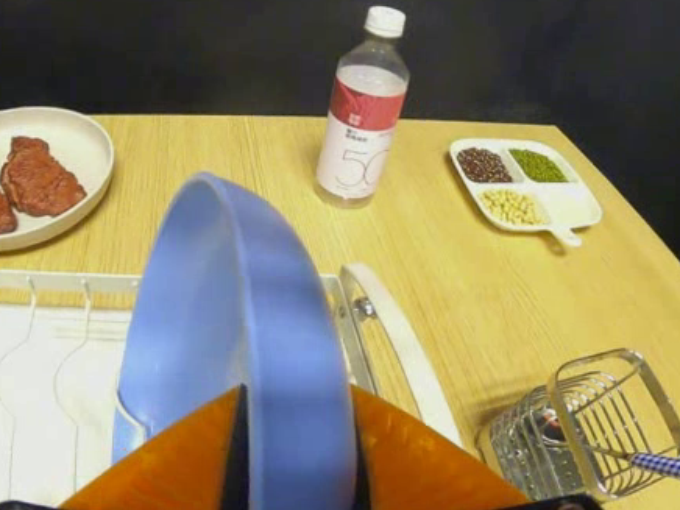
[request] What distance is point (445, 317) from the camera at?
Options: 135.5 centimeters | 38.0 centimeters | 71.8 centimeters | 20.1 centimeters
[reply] 38.0 centimeters
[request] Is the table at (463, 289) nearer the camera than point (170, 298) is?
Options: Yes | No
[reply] No
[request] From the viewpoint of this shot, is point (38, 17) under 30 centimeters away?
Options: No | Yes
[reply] No
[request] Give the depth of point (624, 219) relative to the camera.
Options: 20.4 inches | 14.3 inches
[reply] 20.4 inches
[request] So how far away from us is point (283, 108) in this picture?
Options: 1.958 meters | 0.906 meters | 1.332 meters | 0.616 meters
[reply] 0.616 meters
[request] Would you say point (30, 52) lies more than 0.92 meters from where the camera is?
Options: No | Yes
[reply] No
